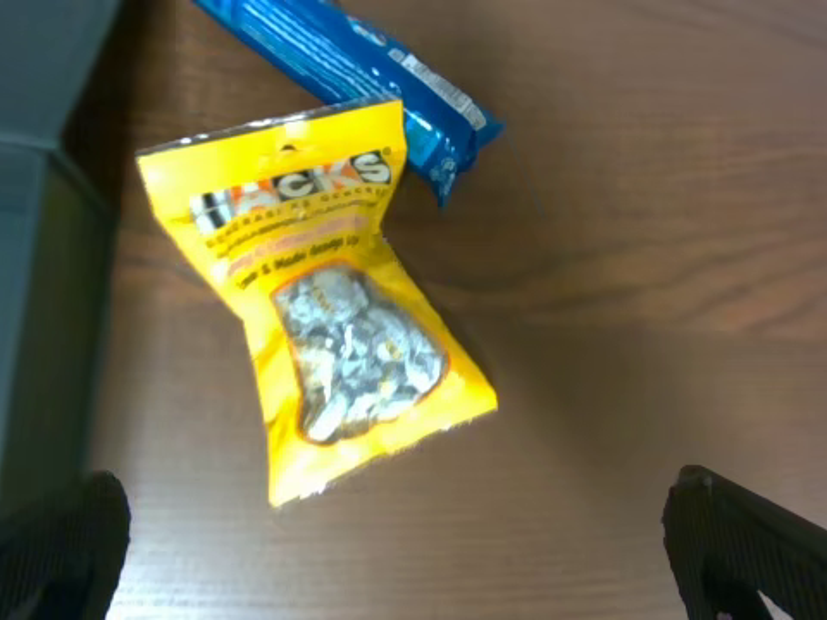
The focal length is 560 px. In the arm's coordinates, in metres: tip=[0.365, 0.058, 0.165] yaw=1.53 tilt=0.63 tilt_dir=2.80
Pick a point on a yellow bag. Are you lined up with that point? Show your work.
Yellow bag: pixel (271, 190)
Going straight down, the gripper lands at: (318, 447)
Error right in the picture ≈ -0.025 m
Error up in the picture ≈ 0.107 m
Picture right, in the arm's axes = (cos(yaw), sin(yaw)) = (cos(1.53), sin(1.53)) = (0.041, 0.999)
Picture up, in the arm's axes = (-sin(yaw), cos(yaw)) = (-0.999, 0.041)
Move = error right × picture right + error up × picture up = -0.025 × (0.041, 0.999) + 0.107 × (-0.999, 0.041) = (-0.108, -0.021) m
New position = tip + move = (0.365, 0.058) + (-0.108, -0.021) = (0.257, 0.037) m
Length of the move = √((-0.108)² + (-0.021)²) = 0.110 m
Lined up (within 0.02 m)? 0.110 ≥ 0.02, so no
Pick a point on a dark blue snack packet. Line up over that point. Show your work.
Dark blue snack packet: pixel (333, 52)
Going straight down, the gripper lands at: (318, 447)
Error right in the picture ≈ -0.001 m
Error up in the picture ≈ 0.172 m
Picture right, in the arm's axes = (cos(yaw), sin(yaw)) = (cos(1.53), sin(1.53)) = (0.041, 0.999)
Picture up, in the arm's axes = (-sin(yaw), cos(yaw)) = (-0.999, 0.041)
Move = error right × picture right + error up × picture up = -0.001 × (0.041, 0.999) + 0.172 × (-0.999, 0.041) = (-0.172, 0.006) m
New position = tip + move = (0.365, 0.058) + (-0.172, 0.006) = (0.193, 0.064) m
Length of the move = √((-0.172)² + 0.006²) = 0.172 m
Already lined up (within 0.02 m)? 0.172 ≥ 0.02, so no
